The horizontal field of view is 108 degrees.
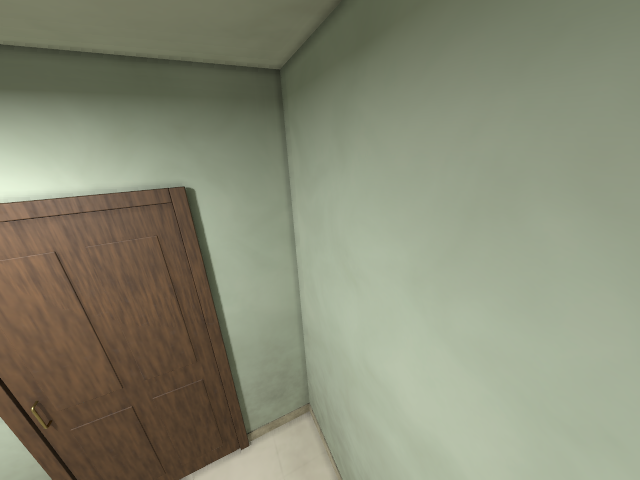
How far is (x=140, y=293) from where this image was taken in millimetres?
1207

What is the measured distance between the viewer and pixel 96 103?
0.951 meters

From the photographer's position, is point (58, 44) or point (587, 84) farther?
point (58, 44)

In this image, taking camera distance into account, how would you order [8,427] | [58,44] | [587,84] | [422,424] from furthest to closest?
[8,427] → [58,44] → [422,424] → [587,84]

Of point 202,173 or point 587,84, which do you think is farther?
point 202,173

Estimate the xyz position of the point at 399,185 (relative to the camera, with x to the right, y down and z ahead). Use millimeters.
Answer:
(203, -139, 595)

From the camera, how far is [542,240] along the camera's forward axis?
1.155ft

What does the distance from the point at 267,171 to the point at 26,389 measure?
62.80 inches

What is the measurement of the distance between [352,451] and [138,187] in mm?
1779

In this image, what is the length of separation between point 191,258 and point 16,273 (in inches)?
25.51

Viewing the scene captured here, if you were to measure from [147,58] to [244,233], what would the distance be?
867 millimetres

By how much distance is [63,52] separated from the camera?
2.865ft

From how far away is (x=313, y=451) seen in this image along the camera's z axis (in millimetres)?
1837

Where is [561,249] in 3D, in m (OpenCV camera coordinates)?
(0.346, 0.014, 0.334)

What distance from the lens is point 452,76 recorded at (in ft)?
1.394

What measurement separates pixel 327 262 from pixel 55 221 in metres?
1.179

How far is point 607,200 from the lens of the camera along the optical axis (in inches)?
11.28

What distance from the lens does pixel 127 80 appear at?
3.177ft

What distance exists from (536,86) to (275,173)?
117.3 cm

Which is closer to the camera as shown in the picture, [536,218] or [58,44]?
[536,218]

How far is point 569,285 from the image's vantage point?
334 millimetres

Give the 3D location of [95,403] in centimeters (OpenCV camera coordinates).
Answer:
(-124.1, 90.3, 129.0)

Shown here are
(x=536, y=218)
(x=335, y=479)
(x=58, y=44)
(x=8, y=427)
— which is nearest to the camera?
(x=536, y=218)
